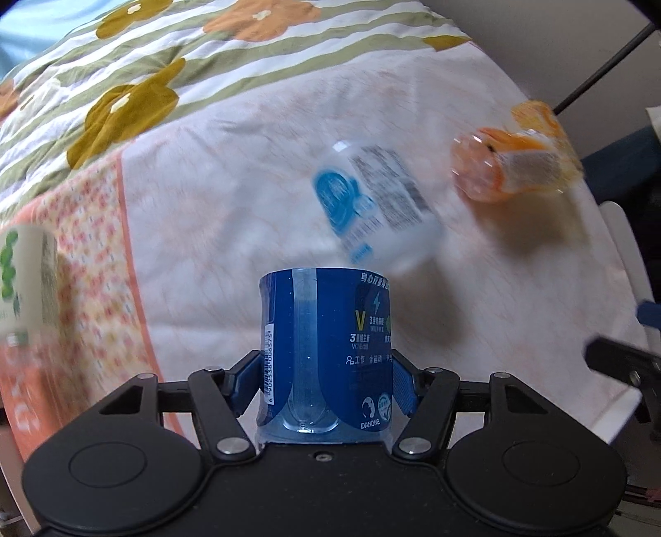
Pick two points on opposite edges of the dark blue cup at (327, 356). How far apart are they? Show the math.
Real span ≈ 5.2 cm
Opposite edges: (261, 355), (391, 357)
Span in the image = sqrt((391 - 261)^2 + (357 - 355)^2) = 130 px
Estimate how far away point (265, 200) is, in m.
0.211
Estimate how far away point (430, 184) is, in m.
0.226
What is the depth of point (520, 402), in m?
0.081
